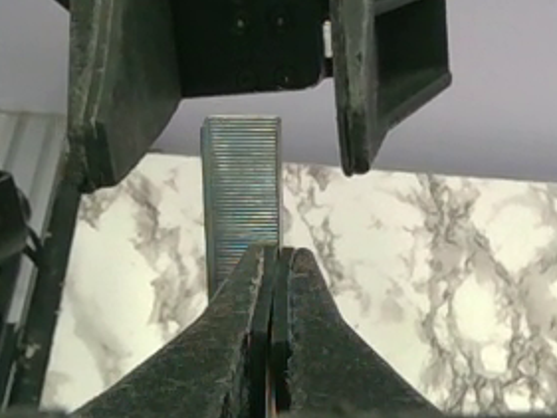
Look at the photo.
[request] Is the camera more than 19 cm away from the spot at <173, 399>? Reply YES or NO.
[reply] NO.
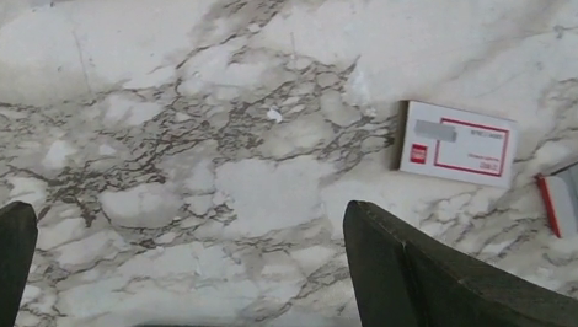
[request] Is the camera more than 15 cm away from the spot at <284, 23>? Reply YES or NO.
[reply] YES.
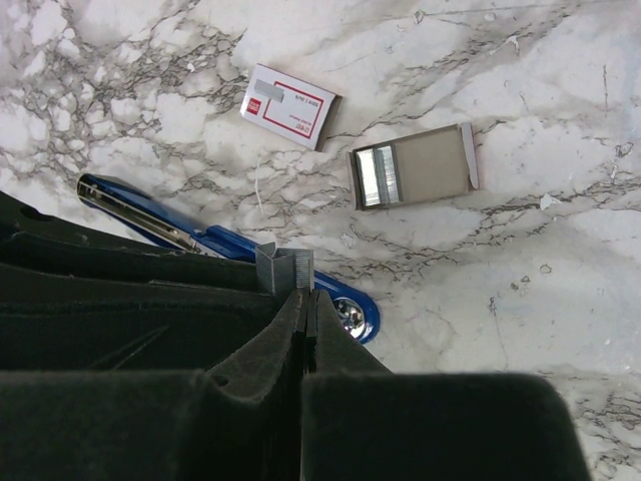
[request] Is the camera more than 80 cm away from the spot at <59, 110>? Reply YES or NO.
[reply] NO.
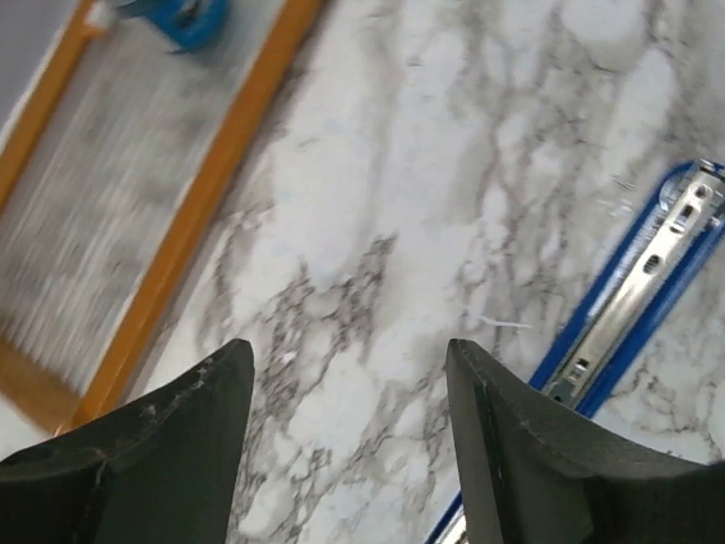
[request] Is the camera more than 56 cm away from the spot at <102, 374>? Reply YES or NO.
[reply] NO.
